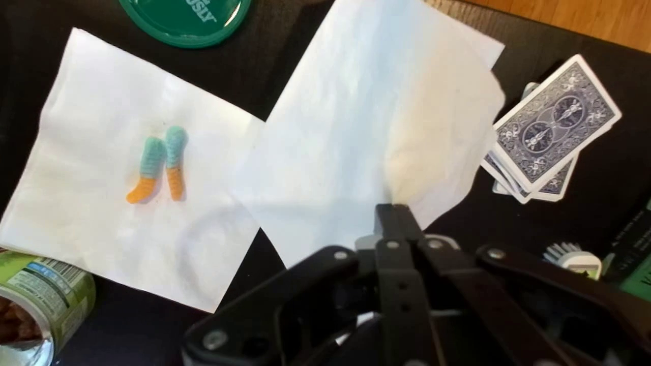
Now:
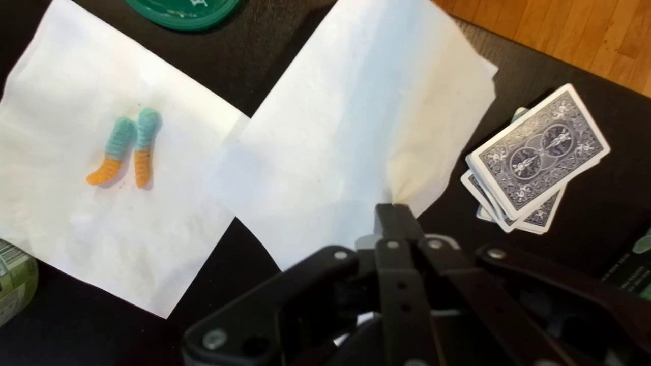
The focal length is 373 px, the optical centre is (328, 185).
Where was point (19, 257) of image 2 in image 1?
[77, 274]
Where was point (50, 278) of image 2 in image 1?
[106, 288]
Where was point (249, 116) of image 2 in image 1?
[264, 122]
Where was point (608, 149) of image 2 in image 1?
[619, 115]
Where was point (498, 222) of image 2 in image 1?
[514, 195]
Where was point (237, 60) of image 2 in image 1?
[251, 70]
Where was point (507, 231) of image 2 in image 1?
[523, 202]
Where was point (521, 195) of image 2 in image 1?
[535, 168]
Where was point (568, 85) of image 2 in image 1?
[577, 56]
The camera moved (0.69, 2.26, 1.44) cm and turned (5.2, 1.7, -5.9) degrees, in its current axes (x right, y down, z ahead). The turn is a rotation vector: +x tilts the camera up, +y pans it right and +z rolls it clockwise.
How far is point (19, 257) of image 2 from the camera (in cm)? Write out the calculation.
In image 1: (77, 274)
Lens distortion: small
With the camera's turn undone = (77, 274) rotated by (-5.2, -1.7, 5.9) degrees = (44, 285)
Shift in y = 285 - 257 = 28 px
Pixels from centre = 285 - 185 = 100 px
Depth = (focal length × move down - pixels from centre × move ahead) / shift = (373 × 2.26 - 100 × 1.44) / 28 = (842.98 - 144) / 28 = 698.98 / 28 = 25.0 cm
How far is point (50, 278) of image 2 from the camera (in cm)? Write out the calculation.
In image 1: (106, 288)
Lens distortion: small
With the camera's turn undone = (106, 288) rotated by (-5.2, -1.7, 5.9) degrees = (73, 302)
Shift in y = 302 - 278 = 24 px
Pixels from centre = 302 - 185 = 117 px
Depth = (focal length × move down - pixels from centre × move ahead) / shift = (373 × 2.26 - 117 × 1.44) / 24 = (842.98 - 168.48) / 24 = 674.5 / 24 = 28.1 cm
